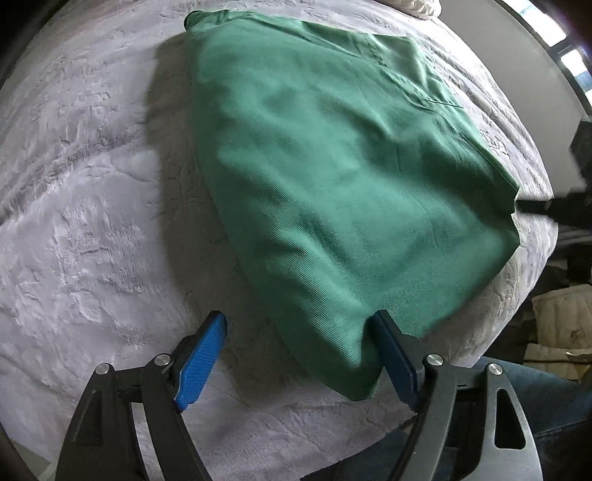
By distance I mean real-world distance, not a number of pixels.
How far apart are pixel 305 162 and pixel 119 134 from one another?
17.4 centimetres

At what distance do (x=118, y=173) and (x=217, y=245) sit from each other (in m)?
0.105

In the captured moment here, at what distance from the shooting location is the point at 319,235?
0.099m

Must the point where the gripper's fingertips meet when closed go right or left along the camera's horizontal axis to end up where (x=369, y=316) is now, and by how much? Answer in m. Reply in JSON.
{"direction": "right", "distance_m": 0.035}

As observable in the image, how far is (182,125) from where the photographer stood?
0.480 ft

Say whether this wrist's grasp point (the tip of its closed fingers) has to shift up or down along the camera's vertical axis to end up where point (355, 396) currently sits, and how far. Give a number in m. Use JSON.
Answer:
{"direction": "down", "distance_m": 0.034}

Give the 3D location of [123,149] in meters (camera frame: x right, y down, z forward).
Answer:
(-0.144, -0.084, 0.133)

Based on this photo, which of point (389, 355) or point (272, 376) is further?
point (272, 376)

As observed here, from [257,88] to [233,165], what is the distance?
56 millimetres

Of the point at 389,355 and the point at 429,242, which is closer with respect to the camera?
the point at 389,355

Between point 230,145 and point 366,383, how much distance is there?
13.1 centimetres

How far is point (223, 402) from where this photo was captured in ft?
0.385

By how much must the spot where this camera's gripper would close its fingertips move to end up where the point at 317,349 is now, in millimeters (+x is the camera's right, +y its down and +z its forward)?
(9, 7, -40)

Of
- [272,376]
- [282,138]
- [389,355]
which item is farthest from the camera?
[272,376]

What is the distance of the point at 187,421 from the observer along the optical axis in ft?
0.348

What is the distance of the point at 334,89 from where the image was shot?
0.406ft

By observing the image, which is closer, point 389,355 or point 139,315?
point 389,355

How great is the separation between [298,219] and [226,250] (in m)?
0.061

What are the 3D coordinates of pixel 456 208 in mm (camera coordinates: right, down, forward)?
(115, -31, 133)

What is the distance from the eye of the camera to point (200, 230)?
0.135 metres

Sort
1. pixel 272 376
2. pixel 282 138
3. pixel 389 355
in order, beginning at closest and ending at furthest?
pixel 389 355
pixel 282 138
pixel 272 376

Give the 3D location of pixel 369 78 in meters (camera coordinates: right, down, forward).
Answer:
(0.057, -0.135, 0.134)

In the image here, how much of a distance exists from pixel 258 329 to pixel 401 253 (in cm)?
9.5

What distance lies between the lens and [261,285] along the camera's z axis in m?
0.099

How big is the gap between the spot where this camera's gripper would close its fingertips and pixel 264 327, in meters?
0.023

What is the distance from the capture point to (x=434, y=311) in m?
0.120

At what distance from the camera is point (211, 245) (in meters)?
0.135
